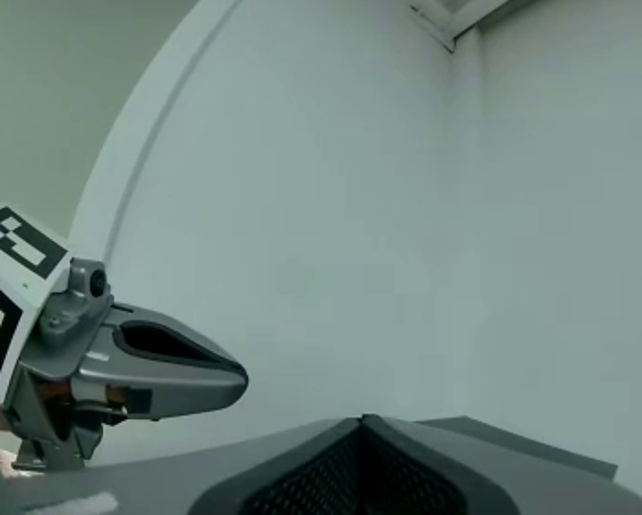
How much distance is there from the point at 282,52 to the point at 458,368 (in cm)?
111.7

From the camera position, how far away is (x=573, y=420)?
0.405m

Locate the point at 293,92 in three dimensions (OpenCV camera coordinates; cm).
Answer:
(-9.2, -49.3, 79.2)

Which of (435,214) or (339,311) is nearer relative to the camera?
(339,311)

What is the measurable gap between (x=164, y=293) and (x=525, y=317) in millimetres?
894

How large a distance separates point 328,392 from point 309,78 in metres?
0.941

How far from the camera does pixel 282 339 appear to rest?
0.680 m

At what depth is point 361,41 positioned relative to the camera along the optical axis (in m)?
0.931

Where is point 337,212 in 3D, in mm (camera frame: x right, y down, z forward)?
(45, -129, 790)

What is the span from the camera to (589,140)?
1.811 feet

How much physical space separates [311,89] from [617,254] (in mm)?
952

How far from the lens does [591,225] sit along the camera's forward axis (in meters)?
0.508

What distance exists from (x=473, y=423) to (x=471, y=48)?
156.3cm

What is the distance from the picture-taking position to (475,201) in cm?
84.6

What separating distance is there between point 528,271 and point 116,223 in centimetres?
103.1

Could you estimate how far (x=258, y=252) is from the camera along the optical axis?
692 mm

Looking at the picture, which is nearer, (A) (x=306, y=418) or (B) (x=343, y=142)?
(A) (x=306, y=418)

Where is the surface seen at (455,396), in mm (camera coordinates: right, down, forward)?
(390, 408, 693)

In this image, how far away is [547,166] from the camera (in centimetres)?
66.2

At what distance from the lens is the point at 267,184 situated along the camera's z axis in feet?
2.380

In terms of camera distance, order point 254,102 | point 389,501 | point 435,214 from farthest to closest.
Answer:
point 435,214 → point 254,102 → point 389,501

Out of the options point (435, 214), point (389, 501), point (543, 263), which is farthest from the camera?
point (435, 214)

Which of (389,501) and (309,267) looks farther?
(309,267)
